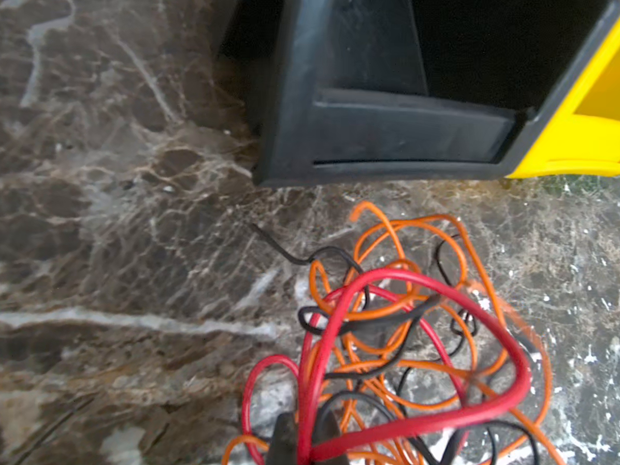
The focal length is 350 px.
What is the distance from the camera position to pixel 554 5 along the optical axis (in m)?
0.129

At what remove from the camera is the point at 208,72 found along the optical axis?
0.128m

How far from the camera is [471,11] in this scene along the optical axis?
15.7 centimetres

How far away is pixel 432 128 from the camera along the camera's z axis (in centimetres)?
12.2

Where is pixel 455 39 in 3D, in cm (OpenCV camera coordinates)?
(6.8, -8.4, 16.5)

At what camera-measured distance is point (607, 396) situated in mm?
225

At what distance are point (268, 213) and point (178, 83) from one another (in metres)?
0.053

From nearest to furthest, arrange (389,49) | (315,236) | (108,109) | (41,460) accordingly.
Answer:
(41,460) → (108,109) → (315,236) → (389,49)

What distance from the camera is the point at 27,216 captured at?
97 mm

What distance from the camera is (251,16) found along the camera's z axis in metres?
0.106

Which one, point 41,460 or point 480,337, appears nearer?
point 41,460

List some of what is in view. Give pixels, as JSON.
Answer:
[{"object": "red strand", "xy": [526, 379]}]

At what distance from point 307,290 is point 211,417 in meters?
0.052

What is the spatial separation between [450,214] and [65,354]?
169 millimetres

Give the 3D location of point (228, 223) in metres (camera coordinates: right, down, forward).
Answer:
(-0.029, -0.003, 0.124)

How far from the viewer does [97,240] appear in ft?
0.341

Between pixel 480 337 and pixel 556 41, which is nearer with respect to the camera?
pixel 556 41

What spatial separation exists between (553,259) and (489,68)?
129 mm
